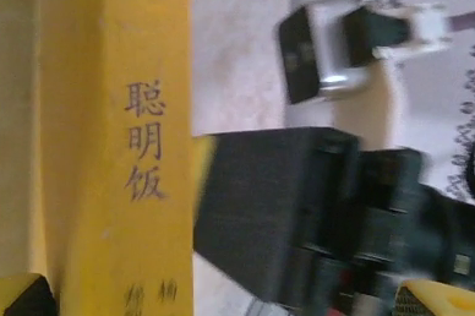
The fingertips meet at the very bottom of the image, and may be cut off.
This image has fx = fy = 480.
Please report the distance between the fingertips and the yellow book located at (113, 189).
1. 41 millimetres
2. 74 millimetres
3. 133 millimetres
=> 1. 41 millimetres
